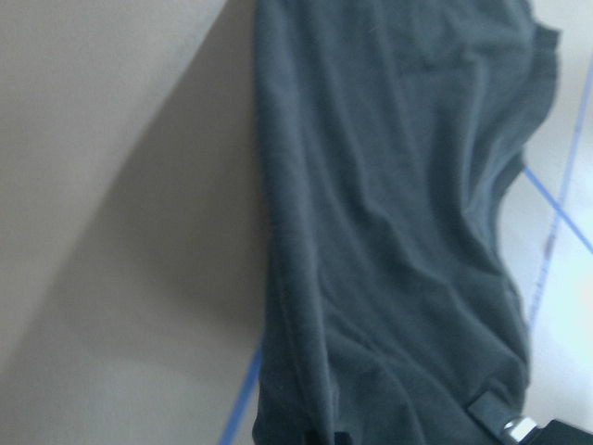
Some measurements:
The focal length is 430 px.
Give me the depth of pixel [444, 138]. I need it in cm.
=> 38.3 cm
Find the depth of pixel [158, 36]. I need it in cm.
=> 27.4 cm
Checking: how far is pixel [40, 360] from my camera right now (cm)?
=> 24.3 cm
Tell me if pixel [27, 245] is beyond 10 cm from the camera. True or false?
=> true
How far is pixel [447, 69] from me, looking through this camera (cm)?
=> 39.2 cm
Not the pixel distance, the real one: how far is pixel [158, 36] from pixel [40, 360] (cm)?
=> 20.7 cm
